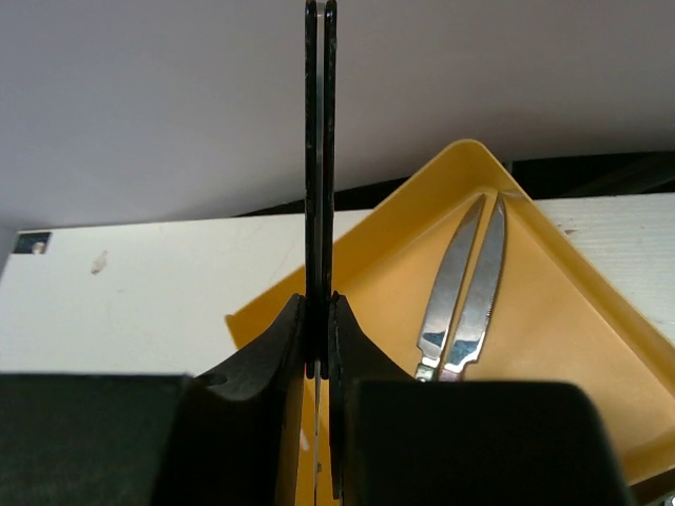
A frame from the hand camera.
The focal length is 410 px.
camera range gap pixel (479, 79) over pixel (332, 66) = 11.6 centimeters.
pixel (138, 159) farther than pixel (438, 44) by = 14.4 centimeters.
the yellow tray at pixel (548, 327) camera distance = 24.3 centimeters.
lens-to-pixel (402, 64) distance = 22.4 centimeters.
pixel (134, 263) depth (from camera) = 47.6 centimeters.
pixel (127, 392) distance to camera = 3.3 centimeters.
